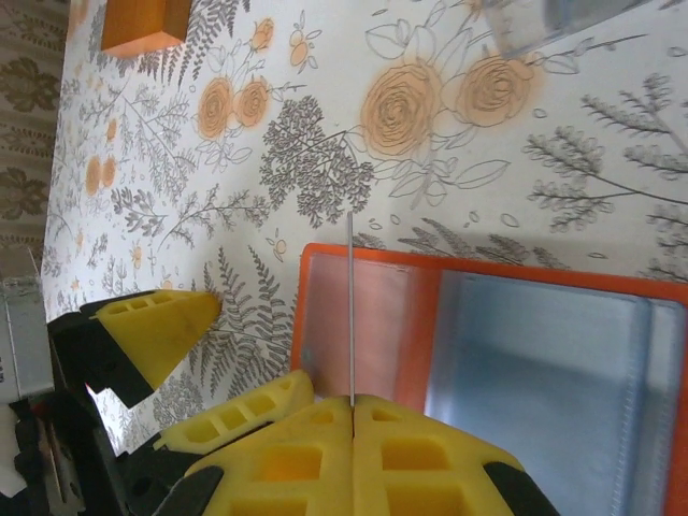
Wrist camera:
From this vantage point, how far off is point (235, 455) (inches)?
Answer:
2.6 in
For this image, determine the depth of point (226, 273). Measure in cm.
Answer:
25.4 cm
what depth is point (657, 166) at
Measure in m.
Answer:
0.118 m
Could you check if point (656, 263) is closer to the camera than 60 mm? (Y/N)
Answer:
N
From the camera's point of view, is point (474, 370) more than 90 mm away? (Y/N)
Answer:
Y
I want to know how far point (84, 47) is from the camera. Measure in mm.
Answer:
452 mm
